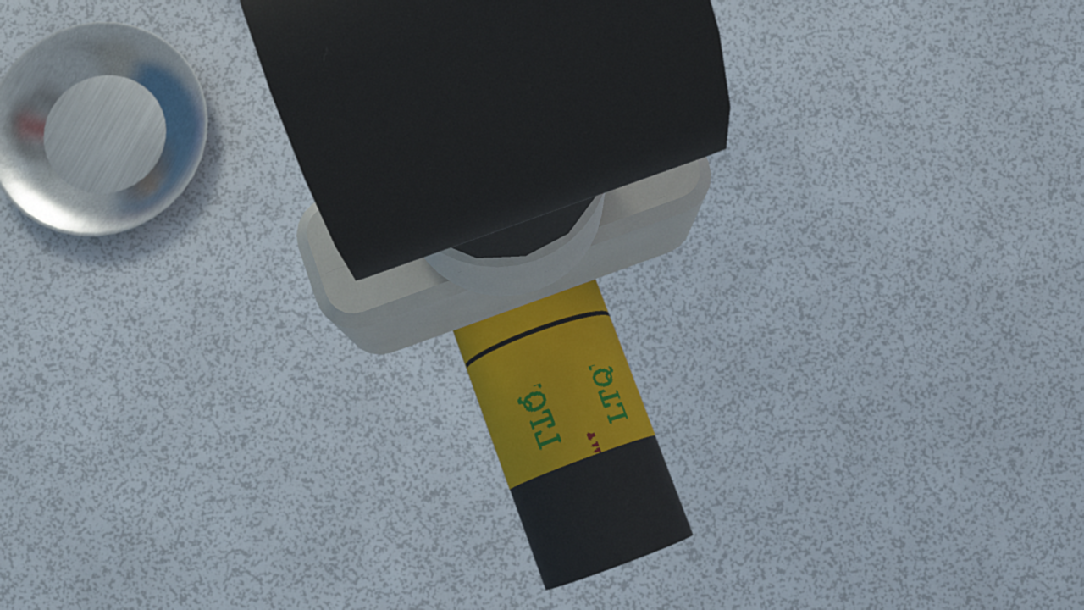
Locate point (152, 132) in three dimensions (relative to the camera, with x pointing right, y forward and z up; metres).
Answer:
(-0.272, 0.849, 0.120)

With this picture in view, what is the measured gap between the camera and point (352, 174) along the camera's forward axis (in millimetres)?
219

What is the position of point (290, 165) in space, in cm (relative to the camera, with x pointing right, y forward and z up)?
(-17.5, 84.9, 9.7)

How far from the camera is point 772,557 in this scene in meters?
0.80

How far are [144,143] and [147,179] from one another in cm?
2.6

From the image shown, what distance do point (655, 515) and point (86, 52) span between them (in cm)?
60.1

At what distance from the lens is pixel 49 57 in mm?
848

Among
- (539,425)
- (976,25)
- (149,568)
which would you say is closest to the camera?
(539,425)

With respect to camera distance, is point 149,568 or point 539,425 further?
point 149,568

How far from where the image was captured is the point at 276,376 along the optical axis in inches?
32.49

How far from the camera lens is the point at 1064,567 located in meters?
0.80

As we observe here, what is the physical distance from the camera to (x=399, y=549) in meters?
0.81

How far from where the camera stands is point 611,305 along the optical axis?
830 mm

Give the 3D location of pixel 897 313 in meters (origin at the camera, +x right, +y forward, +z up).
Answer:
(0.242, 0.827, -0.006)

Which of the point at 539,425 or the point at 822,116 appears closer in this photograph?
the point at 539,425

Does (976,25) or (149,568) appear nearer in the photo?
(149,568)

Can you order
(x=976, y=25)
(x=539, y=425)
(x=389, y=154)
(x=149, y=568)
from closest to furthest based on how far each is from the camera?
(x=389, y=154), (x=539, y=425), (x=149, y=568), (x=976, y=25)

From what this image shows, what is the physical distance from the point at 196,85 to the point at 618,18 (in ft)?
2.23

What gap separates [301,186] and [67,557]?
29.3 cm

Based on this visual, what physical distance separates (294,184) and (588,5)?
657 millimetres

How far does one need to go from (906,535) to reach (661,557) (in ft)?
0.53

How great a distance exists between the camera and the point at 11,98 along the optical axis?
84.2 centimetres

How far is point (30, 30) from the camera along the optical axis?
0.87m
